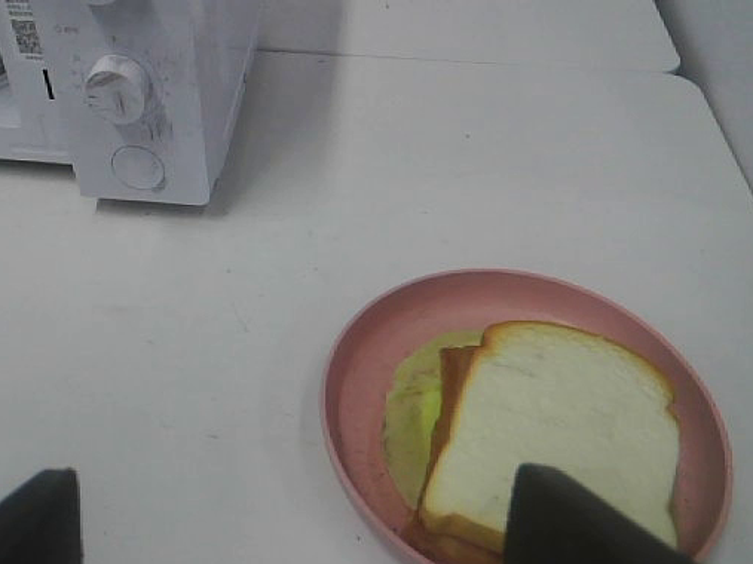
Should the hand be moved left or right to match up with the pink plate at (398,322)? Right, no doubt.
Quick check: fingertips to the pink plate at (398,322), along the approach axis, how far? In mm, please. 318 millimetres forward.
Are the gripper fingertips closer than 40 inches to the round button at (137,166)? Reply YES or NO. YES
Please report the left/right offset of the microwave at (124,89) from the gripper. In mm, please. 92 millimetres to the left, roughly.
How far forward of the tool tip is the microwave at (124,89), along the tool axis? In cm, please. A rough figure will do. 36 centimetres from the fingertips.
